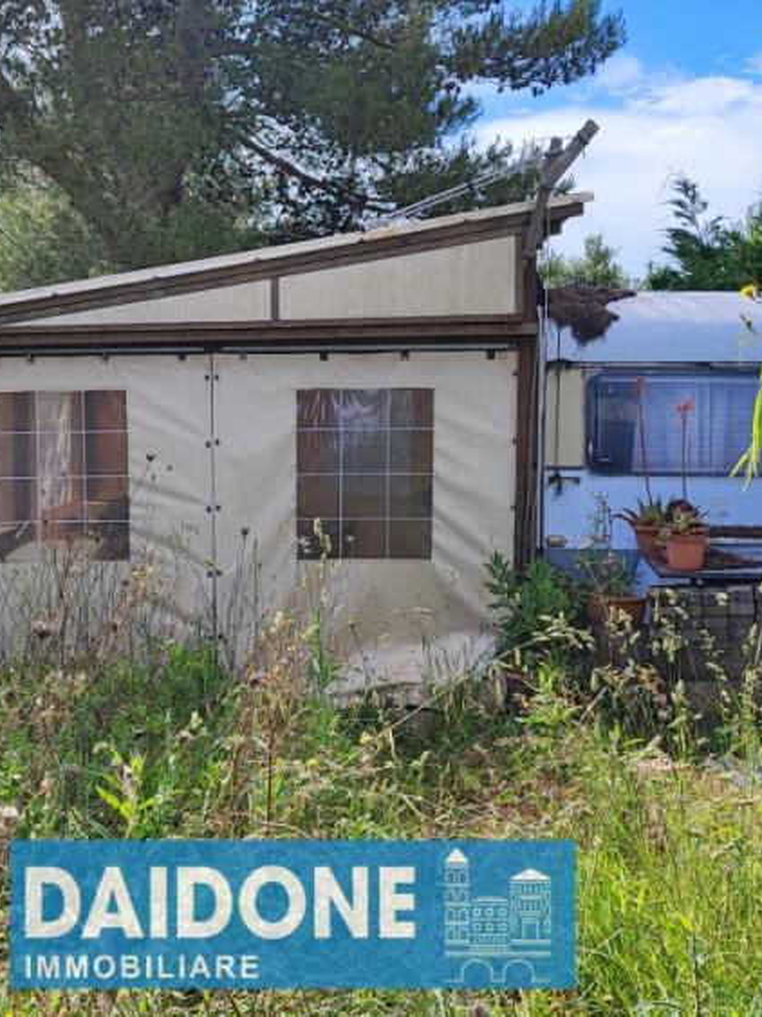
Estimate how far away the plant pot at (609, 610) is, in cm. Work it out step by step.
Edge pixels: (586, 608), (645, 610)
Real size ~ 33.9 cm
Size in the image = sqrt((645 - 586)**2 + (610 - 608)**2) = 59 px
Focal length ~ 1220 px
Distance from the camera = focal length * real size / size in the image = 1220 * 33.9 / 59 = 701.0 cm
